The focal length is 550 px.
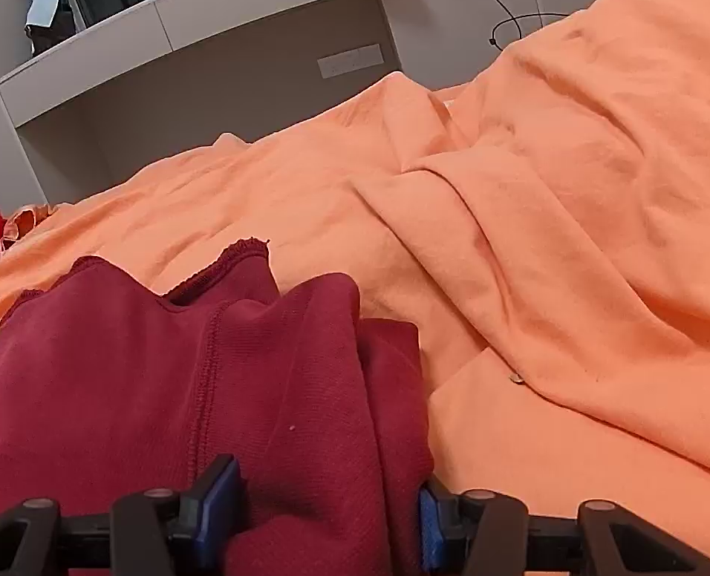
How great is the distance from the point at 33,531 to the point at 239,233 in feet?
1.05

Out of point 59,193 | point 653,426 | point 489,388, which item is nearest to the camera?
point 653,426

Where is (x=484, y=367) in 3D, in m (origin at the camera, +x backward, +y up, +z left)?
(-0.216, -0.031, -0.053)

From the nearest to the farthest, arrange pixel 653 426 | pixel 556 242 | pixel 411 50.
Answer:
pixel 653 426
pixel 556 242
pixel 411 50

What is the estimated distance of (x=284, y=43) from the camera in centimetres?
205.4

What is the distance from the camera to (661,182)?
8.84 inches

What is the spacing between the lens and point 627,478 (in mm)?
140

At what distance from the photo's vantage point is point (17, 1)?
1707 millimetres

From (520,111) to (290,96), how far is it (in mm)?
1959

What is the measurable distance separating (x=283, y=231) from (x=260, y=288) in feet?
0.40

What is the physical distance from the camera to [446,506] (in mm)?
100

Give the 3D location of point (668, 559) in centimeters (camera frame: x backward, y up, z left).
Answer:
(-7.0, -4.1, -5.1)

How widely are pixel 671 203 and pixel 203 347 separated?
0.21 metres

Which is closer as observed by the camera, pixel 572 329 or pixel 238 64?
pixel 572 329

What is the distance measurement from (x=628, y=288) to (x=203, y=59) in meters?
2.22

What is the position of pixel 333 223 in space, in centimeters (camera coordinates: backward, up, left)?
(-31.6, 3.7, 1.2)

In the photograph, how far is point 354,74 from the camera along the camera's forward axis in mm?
2109

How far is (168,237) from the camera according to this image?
1.403 ft

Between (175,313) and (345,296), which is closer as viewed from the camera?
(345,296)

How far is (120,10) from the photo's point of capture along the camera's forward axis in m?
2.15

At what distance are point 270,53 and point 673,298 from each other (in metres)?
2.16

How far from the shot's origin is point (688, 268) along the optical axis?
0.20 m

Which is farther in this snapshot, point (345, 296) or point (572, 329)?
point (572, 329)
